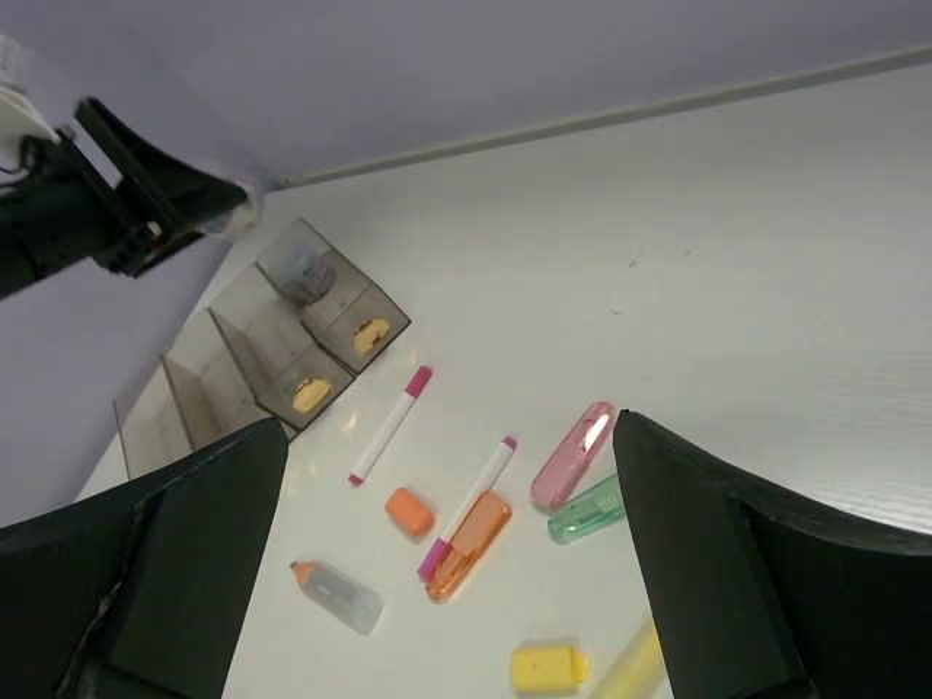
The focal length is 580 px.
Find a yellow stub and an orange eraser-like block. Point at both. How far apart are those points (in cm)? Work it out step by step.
Yellow stub: pixel (558, 669), depth ≈ 33.2 cm
Orange eraser-like block: pixel (405, 508), depth ≈ 44.8 cm
Difference across the image ≈ 11.9 cm
Depth difference = 44.8 - 33.2 = 11.6 cm
Total distance = √(difference across the image² + depth difference²) = √(11.9² + 11.6²) = 16.6 cm
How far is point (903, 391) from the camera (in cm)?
33.6
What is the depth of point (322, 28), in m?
0.675
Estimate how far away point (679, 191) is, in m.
0.505
